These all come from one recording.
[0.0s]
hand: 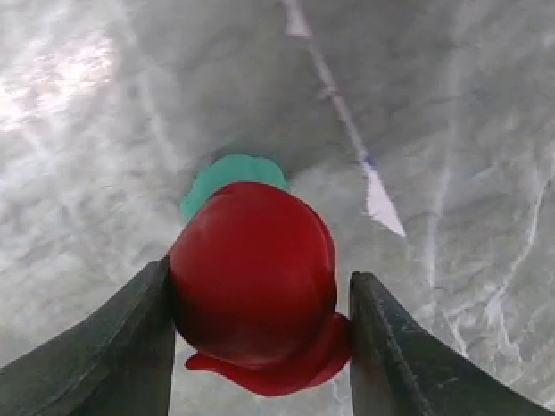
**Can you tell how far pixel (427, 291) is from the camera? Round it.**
Approximately 20cm.

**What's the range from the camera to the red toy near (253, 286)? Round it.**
Approximately 13cm.

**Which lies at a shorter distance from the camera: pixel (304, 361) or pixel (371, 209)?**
Pixel (304, 361).

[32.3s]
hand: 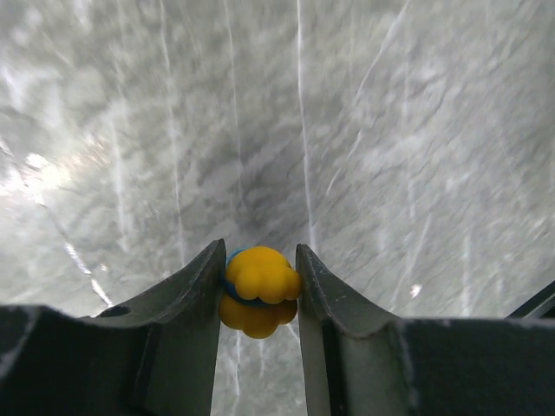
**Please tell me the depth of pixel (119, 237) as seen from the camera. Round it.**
Approximately 18cm.

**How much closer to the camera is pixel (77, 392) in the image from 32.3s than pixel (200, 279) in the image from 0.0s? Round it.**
9cm.

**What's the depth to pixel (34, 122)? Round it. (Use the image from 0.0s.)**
Approximately 16cm.

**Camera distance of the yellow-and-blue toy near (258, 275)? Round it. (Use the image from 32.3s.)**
Approximately 12cm.

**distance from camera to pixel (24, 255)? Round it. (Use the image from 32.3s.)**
Approximately 17cm.

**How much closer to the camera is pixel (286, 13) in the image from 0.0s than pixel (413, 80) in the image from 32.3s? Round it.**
7cm.

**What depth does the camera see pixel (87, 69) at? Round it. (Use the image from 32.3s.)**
Approximately 16cm.

